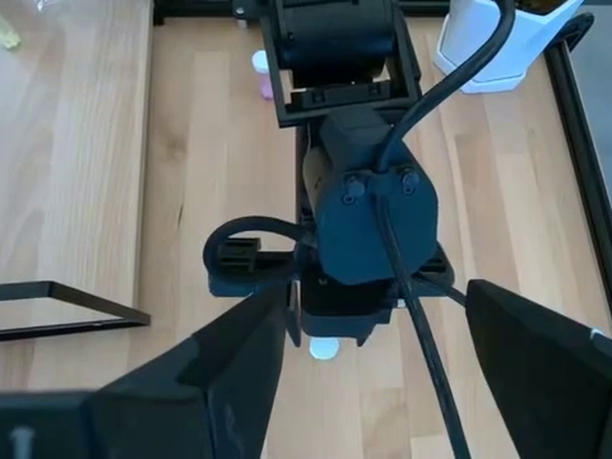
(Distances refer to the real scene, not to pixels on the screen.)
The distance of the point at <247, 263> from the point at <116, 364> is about 23 cm.
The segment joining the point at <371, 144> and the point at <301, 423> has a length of 33 cm.
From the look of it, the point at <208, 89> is 54 cm from the camera.
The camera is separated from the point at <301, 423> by 41 cm.
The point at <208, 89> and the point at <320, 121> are 36 cm apart.
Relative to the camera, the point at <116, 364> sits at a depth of 44 cm.
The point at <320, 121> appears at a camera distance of 23 cm.
